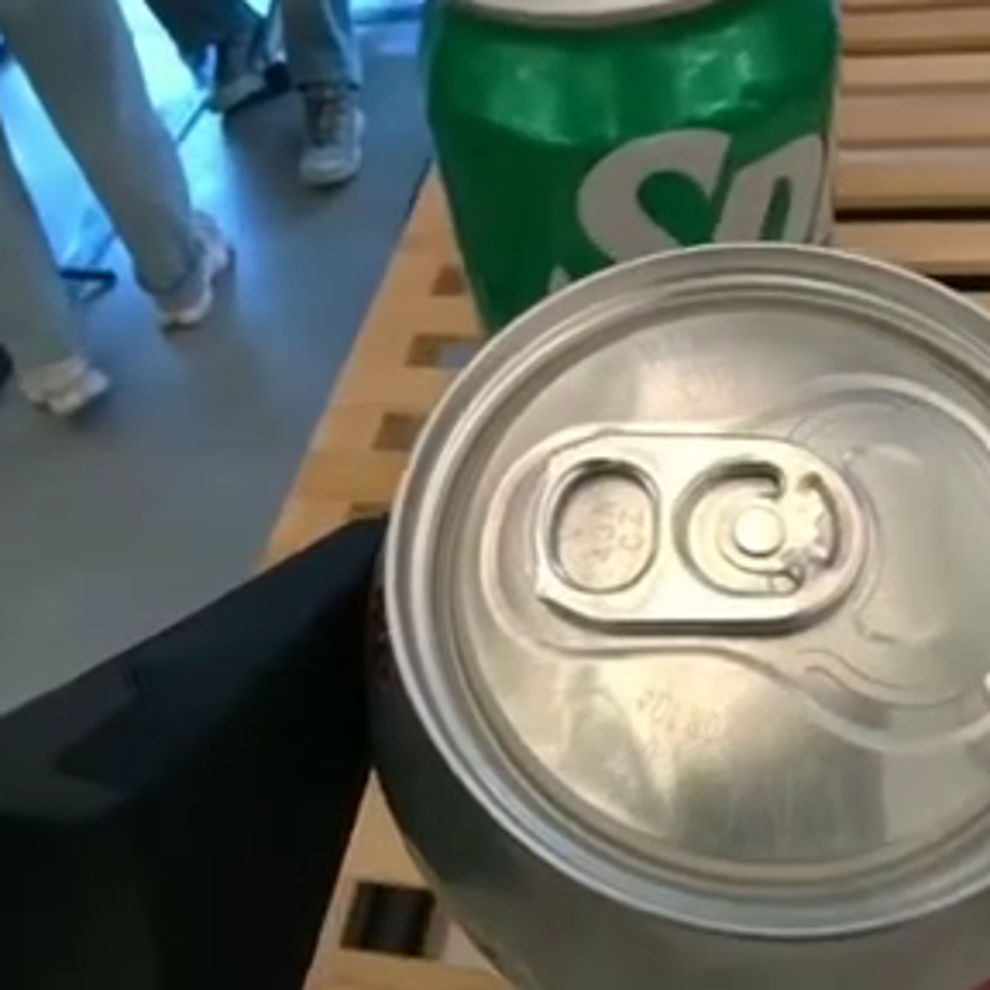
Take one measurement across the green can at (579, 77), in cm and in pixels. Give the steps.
True span ≈ 6.0 cm
Edge pixels: (427, 117), (833, 11)
Span in the image = √((833 − 427)² + (117 − 11)²) = 420 px
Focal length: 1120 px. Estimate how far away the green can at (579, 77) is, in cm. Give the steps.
Depth = focal length × true span ÷ span in the image = 1120 × 6.0 ÷ 420 = 16.0 cm
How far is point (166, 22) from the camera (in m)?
2.358
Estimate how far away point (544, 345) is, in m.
0.093
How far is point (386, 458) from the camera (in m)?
0.254
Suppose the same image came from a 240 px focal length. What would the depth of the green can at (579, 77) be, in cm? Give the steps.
Depth = focal length × true span ÷ span in the image = 240 × 6.0 ÷ 420 = 3.4 cm
